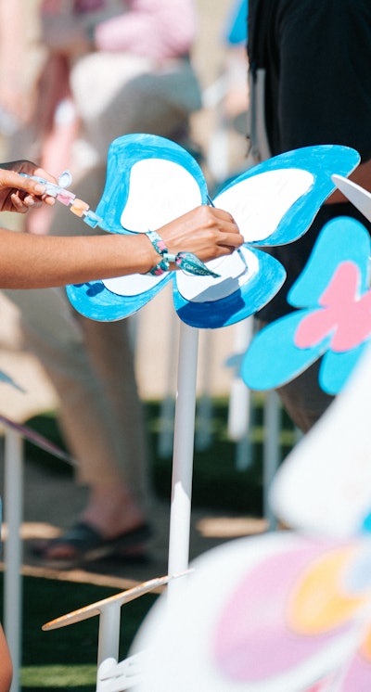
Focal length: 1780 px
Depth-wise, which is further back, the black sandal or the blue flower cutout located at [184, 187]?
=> the black sandal
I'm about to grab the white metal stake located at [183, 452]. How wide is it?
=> 0.02 metres
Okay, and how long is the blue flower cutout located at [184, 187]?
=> 0.39 metres
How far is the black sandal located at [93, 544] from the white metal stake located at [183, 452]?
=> 1.22 metres
